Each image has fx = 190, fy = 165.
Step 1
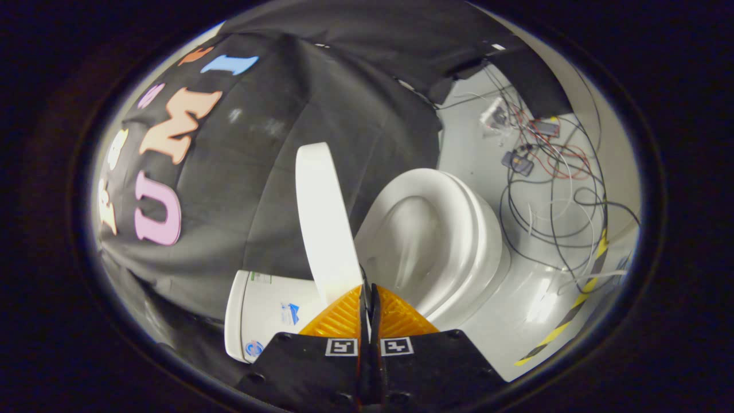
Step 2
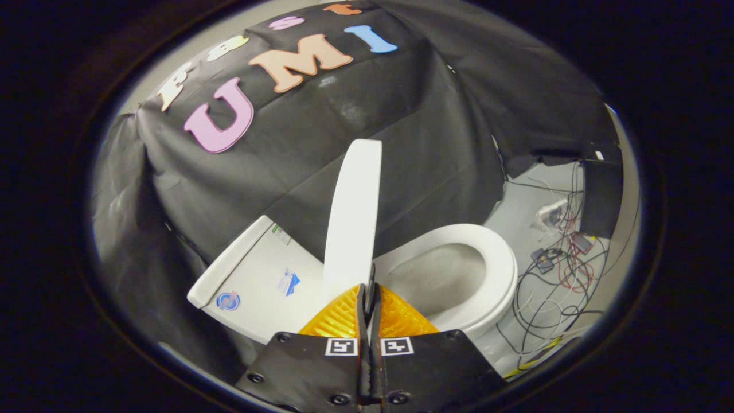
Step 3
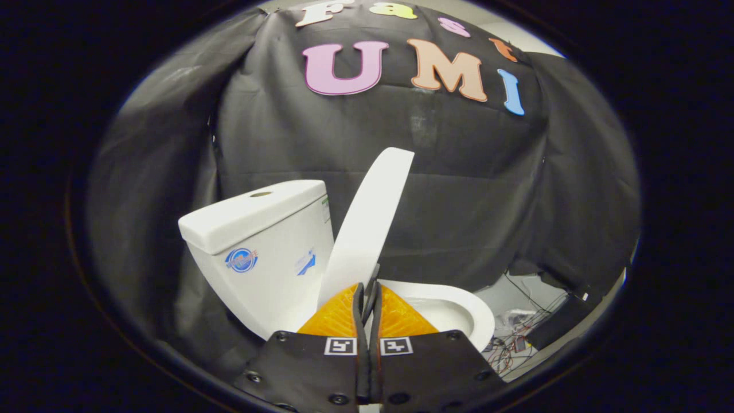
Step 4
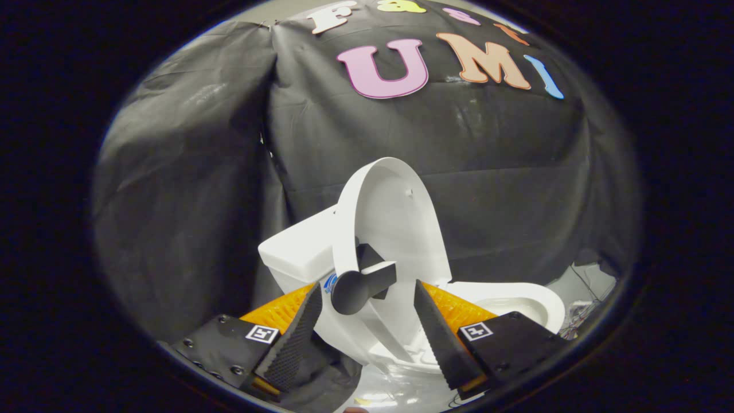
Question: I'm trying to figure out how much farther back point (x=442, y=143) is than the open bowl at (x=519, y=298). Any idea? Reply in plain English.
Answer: Just about 258 mm.

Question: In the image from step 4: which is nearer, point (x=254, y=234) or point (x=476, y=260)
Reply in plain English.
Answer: Point (x=254, y=234) is nearer the lens.

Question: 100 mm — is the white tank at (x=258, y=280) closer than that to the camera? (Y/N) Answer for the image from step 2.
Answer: N

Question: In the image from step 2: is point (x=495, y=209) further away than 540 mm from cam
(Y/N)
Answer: Y

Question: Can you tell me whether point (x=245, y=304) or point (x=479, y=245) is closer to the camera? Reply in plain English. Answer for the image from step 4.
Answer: Point (x=245, y=304) sits closer.

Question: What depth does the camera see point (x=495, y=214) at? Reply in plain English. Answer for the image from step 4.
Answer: The depth is 589 mm.

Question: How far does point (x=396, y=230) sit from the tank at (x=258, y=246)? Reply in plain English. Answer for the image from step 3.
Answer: Around 547 mm, point to point.

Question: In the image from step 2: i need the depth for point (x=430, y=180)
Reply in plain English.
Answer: Point (x=430, y=180) sits about 739 mm away.

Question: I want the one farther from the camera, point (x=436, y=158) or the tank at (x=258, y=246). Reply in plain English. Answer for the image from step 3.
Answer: Point (x=436, y=158) lies farther out.

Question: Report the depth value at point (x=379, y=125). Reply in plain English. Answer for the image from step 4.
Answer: That's 571 mm.

